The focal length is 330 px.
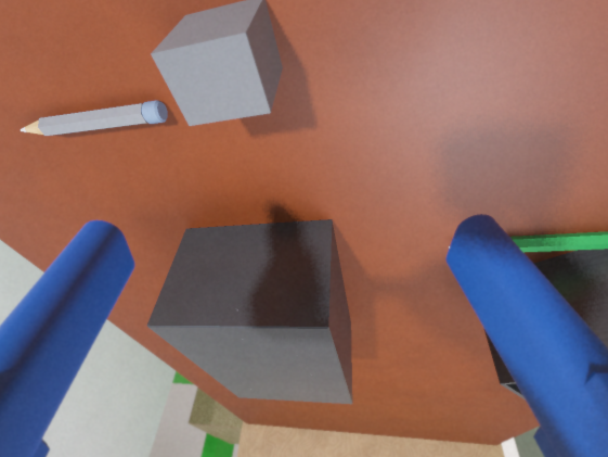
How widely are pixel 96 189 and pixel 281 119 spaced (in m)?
0.138

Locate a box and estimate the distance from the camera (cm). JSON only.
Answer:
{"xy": [261, 309], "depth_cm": 18.2}

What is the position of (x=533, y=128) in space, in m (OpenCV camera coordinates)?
(0.108, -0.047, 0.155)

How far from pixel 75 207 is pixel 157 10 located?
163 millimetres

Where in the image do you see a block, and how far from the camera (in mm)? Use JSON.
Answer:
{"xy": [222, 62], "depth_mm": 104}

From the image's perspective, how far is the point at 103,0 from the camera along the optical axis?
0.410 feet

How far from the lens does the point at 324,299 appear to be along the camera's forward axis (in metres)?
0.179

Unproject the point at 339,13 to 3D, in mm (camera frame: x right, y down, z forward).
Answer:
(14, -82, 123)

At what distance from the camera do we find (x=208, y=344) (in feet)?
0.666

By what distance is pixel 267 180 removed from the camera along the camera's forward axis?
0.635 feet

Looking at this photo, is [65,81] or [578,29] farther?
[65,81]

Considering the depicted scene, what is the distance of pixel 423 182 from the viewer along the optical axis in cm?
18.6

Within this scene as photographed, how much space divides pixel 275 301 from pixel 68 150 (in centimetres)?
15.0

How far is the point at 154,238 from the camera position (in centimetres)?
24.9

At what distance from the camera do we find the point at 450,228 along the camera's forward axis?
21.4 centimetres

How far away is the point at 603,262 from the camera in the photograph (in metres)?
0.207

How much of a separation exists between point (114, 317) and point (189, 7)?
36.7 centimetres

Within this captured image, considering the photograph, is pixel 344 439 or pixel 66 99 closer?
pixel 66 99

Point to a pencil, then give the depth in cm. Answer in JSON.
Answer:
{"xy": [100, 118], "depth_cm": 15.7}

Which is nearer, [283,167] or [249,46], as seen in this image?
[249,46]
